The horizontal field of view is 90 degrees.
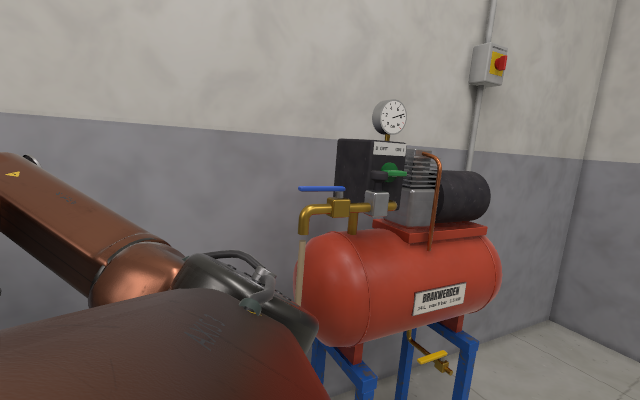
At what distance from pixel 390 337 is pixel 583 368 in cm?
92.7

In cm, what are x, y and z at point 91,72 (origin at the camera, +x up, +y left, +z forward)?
(26.2, 46.9, 66.0)

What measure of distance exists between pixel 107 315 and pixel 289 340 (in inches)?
3.35

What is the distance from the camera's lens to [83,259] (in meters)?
0.257

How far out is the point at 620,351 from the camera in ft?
5.044

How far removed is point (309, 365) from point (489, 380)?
1516 mm

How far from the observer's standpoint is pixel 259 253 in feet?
2.981

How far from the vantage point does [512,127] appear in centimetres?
133.8

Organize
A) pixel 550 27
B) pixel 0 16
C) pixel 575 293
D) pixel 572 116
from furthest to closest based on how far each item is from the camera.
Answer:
pixel 575 293
pixel 572 116
pixel 550 27
pixel 0 16

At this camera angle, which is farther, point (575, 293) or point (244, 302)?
point (575, 293)

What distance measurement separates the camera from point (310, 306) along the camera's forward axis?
2.214 feet

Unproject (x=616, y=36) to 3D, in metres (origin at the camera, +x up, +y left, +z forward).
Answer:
(0.778, -1.412, 1.530)

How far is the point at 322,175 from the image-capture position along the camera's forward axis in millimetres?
956

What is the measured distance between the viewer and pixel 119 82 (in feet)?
2.249

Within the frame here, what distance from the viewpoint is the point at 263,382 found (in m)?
0.062

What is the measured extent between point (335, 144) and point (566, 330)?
5.601ft

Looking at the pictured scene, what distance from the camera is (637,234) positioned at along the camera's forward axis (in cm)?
147.6

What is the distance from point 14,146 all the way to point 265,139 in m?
0.507

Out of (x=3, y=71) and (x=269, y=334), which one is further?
(x=3, y=71)

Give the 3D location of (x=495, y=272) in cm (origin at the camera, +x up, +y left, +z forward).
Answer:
(-18.5, -44.8, 82.1)

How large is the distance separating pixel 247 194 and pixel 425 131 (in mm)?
656

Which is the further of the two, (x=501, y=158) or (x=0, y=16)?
(x=501, y=158)

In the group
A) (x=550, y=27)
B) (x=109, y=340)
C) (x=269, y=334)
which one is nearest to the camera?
(x=109, y=340)
